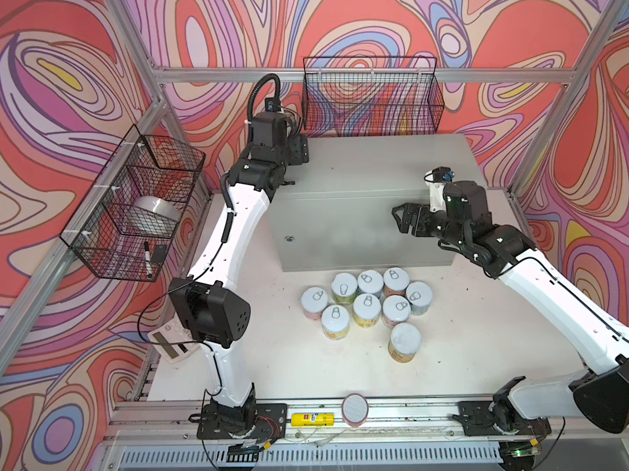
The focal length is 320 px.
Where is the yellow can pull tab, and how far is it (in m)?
(335, 320), 0.854 m
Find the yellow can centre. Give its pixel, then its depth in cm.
(367, 307), 87.4 cm
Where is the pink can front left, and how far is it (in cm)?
(313, 299), 89.1 cm
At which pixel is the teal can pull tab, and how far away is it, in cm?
(370, 280), 92.5 cm
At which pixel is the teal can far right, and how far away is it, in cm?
(420, 295), 90.0 cm
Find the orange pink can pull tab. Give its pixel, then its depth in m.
(394, 278), 0.930 m
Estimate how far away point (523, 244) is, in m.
0.522
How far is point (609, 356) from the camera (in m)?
0.410
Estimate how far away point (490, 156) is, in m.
1.176
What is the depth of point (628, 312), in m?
0.769
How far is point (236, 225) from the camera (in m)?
0.521
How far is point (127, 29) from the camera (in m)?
0.800
